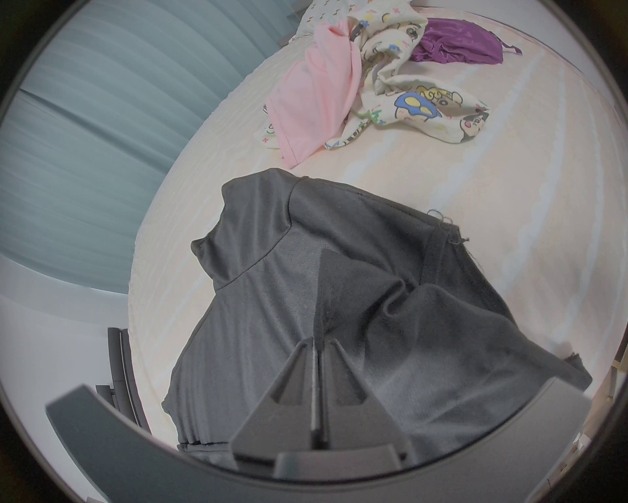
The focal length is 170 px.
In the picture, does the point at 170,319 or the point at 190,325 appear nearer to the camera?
the point at 190,325

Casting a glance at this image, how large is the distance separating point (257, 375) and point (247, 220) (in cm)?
17.3

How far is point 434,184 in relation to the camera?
4.58 inches

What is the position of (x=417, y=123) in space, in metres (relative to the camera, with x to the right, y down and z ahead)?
(0.096, -0.118, 0.118)

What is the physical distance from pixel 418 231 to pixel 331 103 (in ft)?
0.48

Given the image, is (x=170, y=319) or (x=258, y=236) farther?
(x=170, y=319)

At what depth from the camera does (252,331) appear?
0.521 feet

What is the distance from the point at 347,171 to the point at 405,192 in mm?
61

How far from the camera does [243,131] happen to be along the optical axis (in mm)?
311

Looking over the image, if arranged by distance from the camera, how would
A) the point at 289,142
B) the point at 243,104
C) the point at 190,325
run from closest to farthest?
1. the point at 289,142
2. the point at 190,325
3. the point at 243,104

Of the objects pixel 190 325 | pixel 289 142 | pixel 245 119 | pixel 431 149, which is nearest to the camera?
pixel 431 149

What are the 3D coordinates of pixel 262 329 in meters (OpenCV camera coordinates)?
(-0.050, 0.076, 0.153)

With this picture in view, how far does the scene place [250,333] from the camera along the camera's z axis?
16.0cm

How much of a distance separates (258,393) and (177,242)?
37.0 centimetres

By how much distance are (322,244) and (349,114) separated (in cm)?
14.2

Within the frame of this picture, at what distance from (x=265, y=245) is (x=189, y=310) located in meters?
0.20

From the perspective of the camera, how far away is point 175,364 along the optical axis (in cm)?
22.0

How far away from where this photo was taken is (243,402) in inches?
5.68

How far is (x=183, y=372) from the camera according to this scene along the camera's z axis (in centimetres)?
20.5

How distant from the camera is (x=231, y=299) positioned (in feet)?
0.60

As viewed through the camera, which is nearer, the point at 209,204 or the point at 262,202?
the point at 262,202

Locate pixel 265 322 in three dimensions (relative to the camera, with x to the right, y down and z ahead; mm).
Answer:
(-47, 68, 153)

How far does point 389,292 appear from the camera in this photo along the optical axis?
0.11 meters
